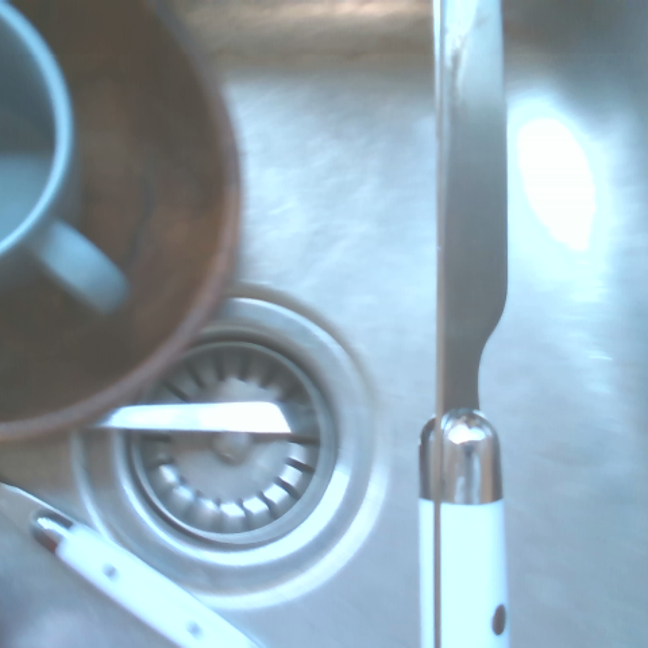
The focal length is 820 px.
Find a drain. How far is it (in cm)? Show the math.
Position in the image: (230, 489)
Edge pixels: (190, 535), (281, 354)
Apparent span = sqrt((281 - 190)**2 + (535 - 354)**2) = 203 px
Real span ~ 7.2 cm
Depth = focal length * real span / apparent span = 820 * 7.2 / 203 = 29.1 cm
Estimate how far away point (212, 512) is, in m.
0.294
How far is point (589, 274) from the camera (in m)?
0.313
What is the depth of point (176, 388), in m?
0.300
